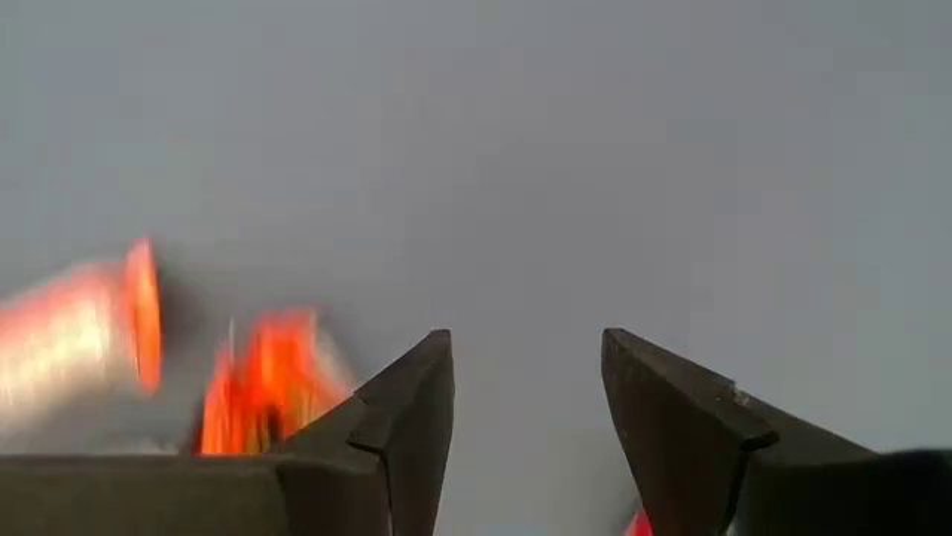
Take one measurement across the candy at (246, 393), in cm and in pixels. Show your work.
Actual size ≈ 4.9 cm
Edges: (201, 423), (321, 346)
Apparent size = sqrt((321 - 201)^2 + (423 - 346)^2) = 143 px
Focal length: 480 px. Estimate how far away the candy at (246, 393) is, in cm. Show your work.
Depth = focal length * actual size / apparent size = 480 * 4.9 / 143 = 16.4 cm
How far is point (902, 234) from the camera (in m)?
0.175
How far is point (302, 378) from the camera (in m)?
0.159
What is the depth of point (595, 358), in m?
0.177
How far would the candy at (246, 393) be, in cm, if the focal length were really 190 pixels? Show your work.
Depth = focal length * actual size / apparent size = 190 * 4.9 / 143 = 6.5 cm
